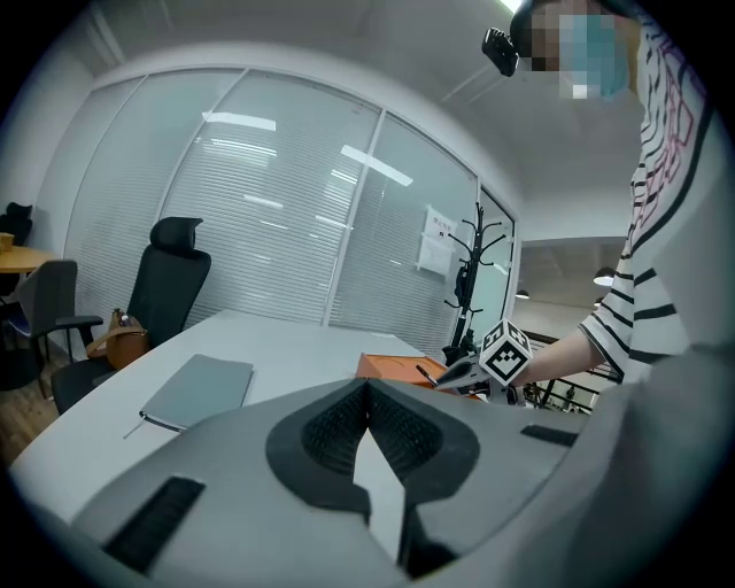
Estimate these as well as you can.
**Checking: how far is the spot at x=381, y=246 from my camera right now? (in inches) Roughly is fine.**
43 inches

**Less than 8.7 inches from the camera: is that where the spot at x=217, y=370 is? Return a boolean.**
false

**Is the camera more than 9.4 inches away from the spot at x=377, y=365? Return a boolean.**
true

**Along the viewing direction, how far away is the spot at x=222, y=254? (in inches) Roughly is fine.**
29 inches

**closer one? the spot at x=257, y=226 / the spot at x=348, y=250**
the spot at x=257, y=226

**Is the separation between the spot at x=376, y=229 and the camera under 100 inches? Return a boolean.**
true

